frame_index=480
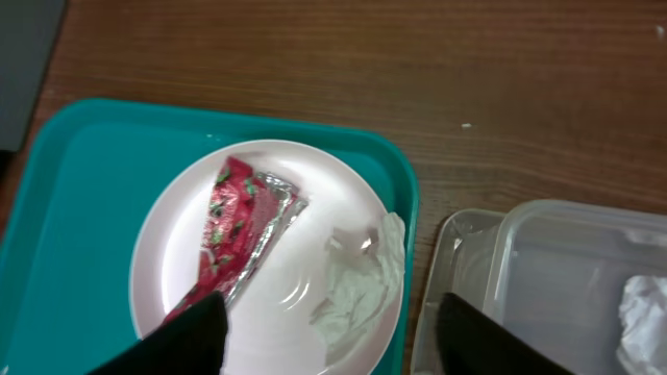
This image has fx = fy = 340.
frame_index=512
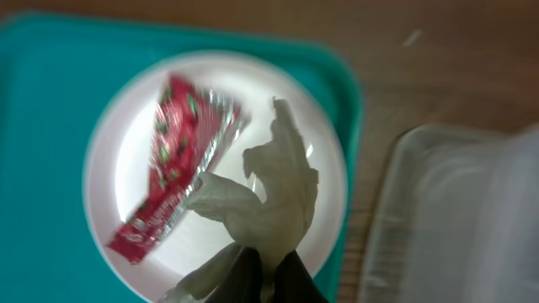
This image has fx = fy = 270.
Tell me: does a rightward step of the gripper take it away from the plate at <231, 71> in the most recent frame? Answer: Yes.
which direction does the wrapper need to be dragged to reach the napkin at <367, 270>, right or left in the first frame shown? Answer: right
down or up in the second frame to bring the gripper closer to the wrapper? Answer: up
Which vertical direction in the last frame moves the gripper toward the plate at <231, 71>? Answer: up
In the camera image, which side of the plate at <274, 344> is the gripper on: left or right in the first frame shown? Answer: right
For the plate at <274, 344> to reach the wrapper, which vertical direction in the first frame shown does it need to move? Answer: up
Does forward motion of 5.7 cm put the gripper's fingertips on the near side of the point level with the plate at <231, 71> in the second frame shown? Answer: Yes.
